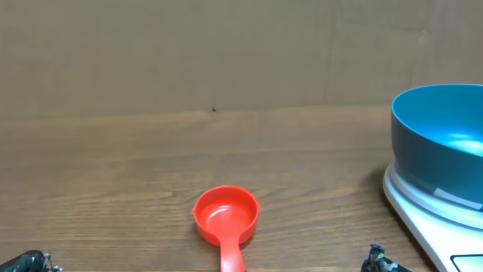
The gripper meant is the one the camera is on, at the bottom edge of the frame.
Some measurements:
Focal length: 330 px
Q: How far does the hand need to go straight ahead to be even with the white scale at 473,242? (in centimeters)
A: ~14.2 cm.
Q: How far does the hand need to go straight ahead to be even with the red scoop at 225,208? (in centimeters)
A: ~21.4 cm.
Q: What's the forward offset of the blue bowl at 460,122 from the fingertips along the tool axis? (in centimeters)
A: ~27.8 cm.
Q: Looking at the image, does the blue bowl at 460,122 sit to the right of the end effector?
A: Yes.
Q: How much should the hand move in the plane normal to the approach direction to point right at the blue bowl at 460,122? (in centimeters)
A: 28.8 cm right / 5.8 cm down.
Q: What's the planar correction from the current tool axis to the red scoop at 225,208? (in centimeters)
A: 1.8 cm right / 13.1 cm down.
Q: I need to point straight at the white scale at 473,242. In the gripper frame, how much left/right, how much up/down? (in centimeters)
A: 22.5 cm right / 11.5 cm down.
